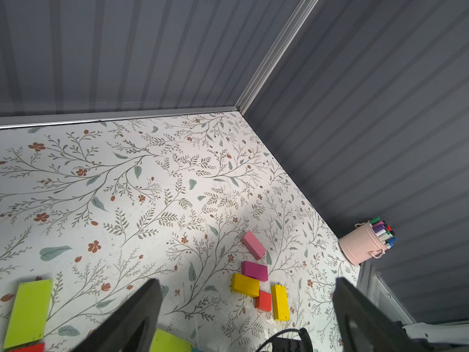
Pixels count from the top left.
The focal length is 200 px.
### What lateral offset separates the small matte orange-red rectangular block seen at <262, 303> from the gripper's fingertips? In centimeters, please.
Right by 3 centimeters

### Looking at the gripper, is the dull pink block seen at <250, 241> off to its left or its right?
Right

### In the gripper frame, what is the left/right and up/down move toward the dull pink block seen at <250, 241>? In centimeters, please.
Right by 1 centimeter / down by 25 centimeters

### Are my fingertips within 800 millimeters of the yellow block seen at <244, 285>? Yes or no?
Yes

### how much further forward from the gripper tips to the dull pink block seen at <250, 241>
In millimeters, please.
283 millimeters

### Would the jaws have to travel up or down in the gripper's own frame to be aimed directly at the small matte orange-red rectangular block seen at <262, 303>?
Down

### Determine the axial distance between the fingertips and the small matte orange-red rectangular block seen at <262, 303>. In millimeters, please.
180 millimeters

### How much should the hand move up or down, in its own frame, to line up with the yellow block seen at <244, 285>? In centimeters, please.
Down by 27 centimeters

